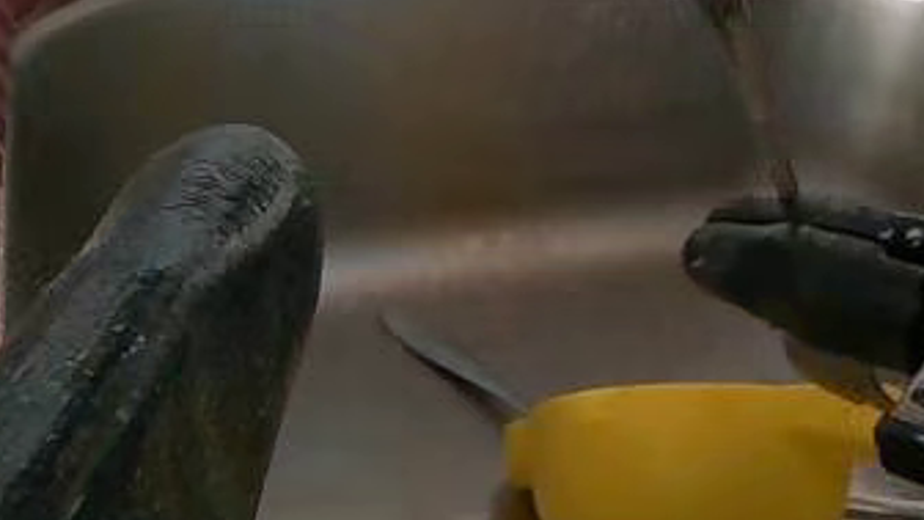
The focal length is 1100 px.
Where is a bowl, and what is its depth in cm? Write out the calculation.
Pixel: (691, 488)
Opposite edges: (523, 488), (848, 488)
Span in pixels = 848 − 523 = 325 px
True span ≈ 10.6 cm
Depth = focal length × true span ÷ span in pixels = 1100 × 10.6 ÷ 325 = 35.9 cm
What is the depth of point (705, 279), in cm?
26.4
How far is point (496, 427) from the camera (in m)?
0.411
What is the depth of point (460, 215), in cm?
48.1
